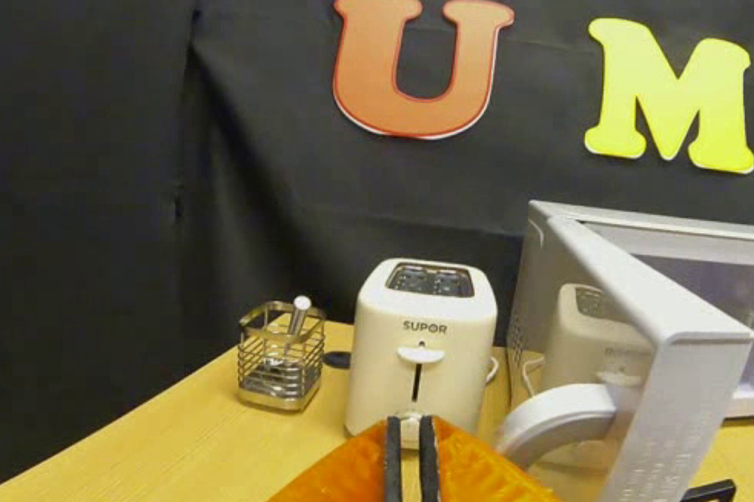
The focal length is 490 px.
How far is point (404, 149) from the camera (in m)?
0.83
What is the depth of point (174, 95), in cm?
79.8
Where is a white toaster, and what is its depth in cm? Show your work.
Position in the image: (426, 309)
Edge pixels: (353, 344), (492, 358)
Span in the image = sqrt((492 - 353)^2 + (358 - 344)^2) = 140 px
Actual span ≈ 11.7 cm
Distance = focal length * actual span / span in the image = 490 * 11.7 / 140 = 41.0 cm
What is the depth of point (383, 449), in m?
0.12
